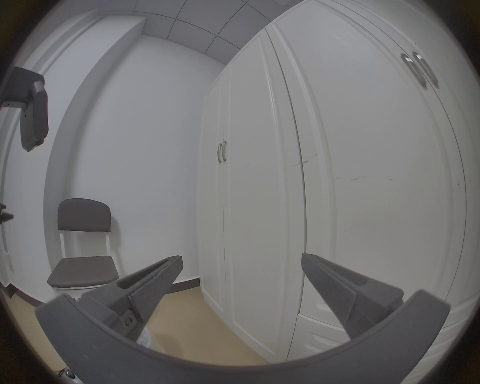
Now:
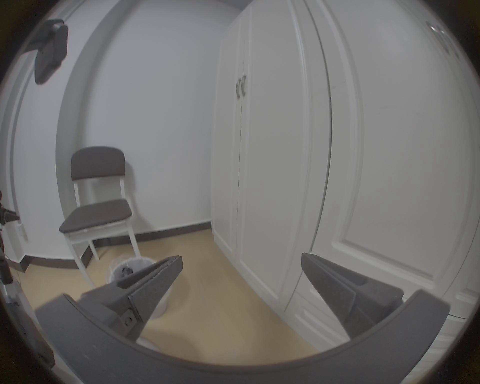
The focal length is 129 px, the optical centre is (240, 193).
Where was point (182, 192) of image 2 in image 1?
[169, 248]
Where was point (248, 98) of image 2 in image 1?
[228, 164]
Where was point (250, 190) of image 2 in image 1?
[236, 254]
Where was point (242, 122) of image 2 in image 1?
[224, 187]
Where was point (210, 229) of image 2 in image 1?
[198, 287]
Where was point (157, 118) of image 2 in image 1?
[144, 174]
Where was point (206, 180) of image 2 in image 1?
[192, 235]
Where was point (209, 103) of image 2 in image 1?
[193, 160]
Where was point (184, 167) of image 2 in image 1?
[170, 224]
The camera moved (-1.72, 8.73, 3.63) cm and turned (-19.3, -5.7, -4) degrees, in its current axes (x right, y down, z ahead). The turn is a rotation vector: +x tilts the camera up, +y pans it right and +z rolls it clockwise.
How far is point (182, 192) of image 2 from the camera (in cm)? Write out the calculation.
In image 1: (169, 248)
Lens distortion: too large to triangulate
Depth by eye ≈ 106.3 cm
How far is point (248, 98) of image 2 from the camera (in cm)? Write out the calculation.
In image 1: (228, 164)
Lens distortion: too large to triangulate
Depth by eye ≈ 49.2 cm
